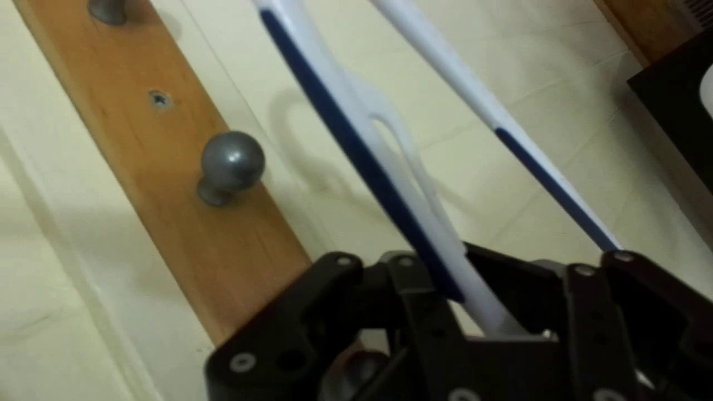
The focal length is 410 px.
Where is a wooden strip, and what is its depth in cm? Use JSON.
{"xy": [231, 251], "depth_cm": 14.3}
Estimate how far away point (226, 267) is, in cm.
14.0
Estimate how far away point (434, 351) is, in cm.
8.1
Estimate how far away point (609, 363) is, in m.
0.076
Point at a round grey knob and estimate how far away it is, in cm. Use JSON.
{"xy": [234, 156], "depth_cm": 12.7}
